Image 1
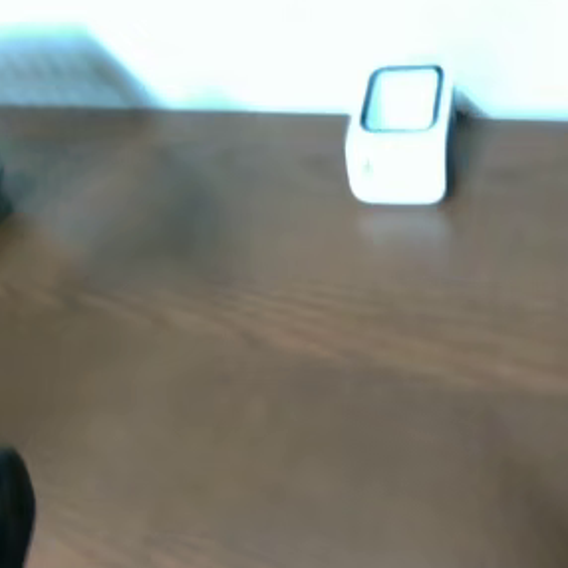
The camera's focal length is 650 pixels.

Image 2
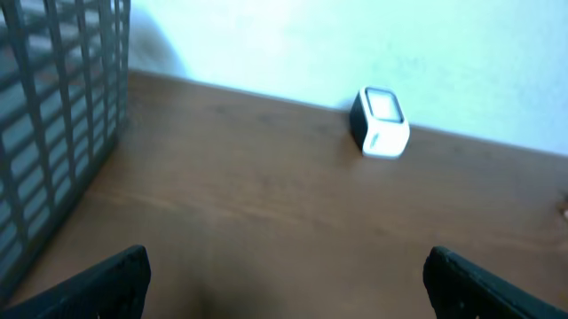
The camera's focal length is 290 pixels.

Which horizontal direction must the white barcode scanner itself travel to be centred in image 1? Left.
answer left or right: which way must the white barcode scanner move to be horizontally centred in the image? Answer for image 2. Left.
